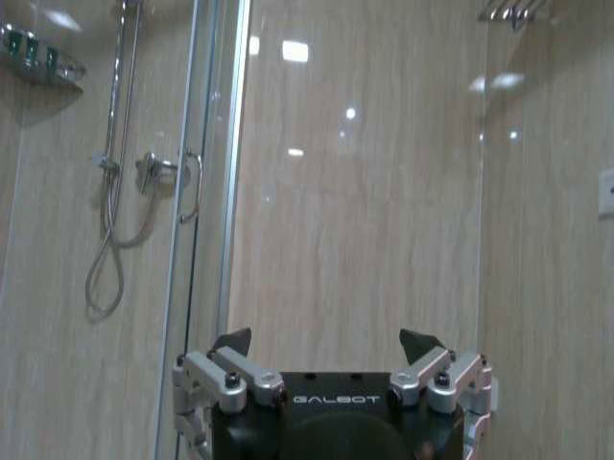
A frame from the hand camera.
Query: Which is closer to where the photo was taken from, the spot at pixel (42,413) or the spot at pixel (594,415)?
Result: The spot at pixel (594,415).
Query: At what distance from the camera does the spot at pixel (312,235) appear?
Result: 4.4 feet.
Query: What is the true 3D distance from the spot at pixel (75,300) to the spot at pixel (226,287)?
Result: 2.0 feet.
Query: What's the depth to the spot at pixel (55,402)?
Result: 4.0 feet.
Query: distance from camera to the spot at pixel (226,287)?
Result: 4.2 feet.
Query: More than 2.7 feet between the camera and the spot at pixel (75,300)? Yes or no?
Result: Yes.
Query: What depth would a depth sensor at the camera report for the spot at pixel (73,267)?
Result: 4.1 feet.
Query: What is the Euclidean distance between the spot at pixel (312,235) and the spot at pixel (594,415)?
Result: 3.2 feet.
